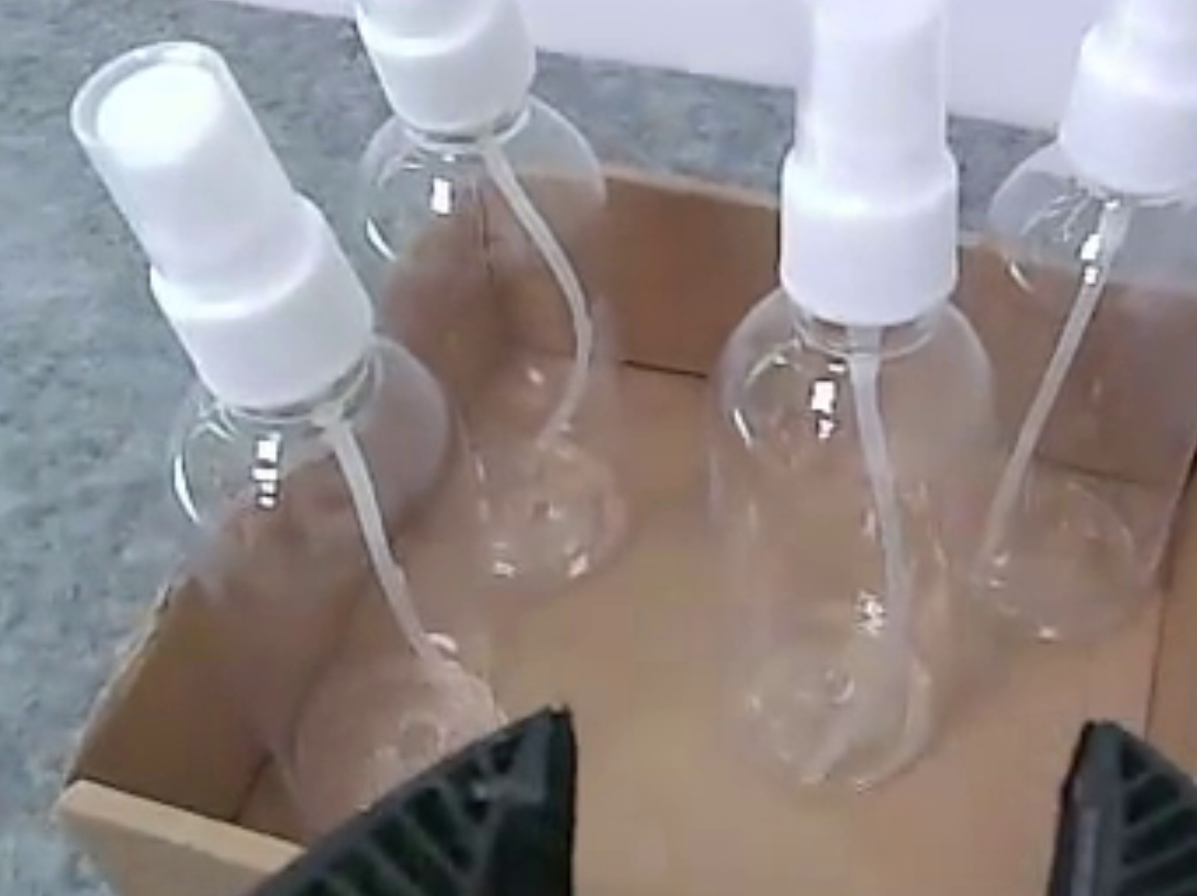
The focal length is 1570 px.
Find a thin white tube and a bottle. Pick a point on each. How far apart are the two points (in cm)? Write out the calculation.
Thin white tube: at (491, 148), depth ≈ 24.7 cm
Bottle: at (848, 383), depth ≈ 22.1 cm
Gap across the image ≈ 6.6 cm
Depth gap = 24.7 - 22.1 = 2.6 cm
Straight-line distance = √(gap across the image² + depth gap²) = √(6.6² + 2.6²) = 7.1 cm
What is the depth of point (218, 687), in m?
0.264
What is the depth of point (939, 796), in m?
0.279
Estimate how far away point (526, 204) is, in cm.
26.2
